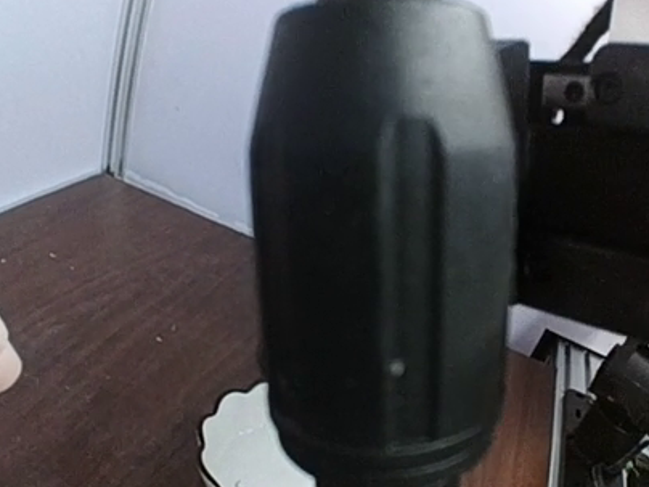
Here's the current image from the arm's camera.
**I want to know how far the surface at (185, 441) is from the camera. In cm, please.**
Close to 40 centimetres.

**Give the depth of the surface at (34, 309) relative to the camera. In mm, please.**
The surface at (34, 309) sits about 483 millimetres away.

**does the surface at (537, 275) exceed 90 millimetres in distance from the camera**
Yes

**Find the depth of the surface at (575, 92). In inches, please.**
Approximately 5 inches.

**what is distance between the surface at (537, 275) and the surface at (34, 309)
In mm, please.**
approx 495 millimetres

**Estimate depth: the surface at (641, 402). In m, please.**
I'd say 0.38 metres.

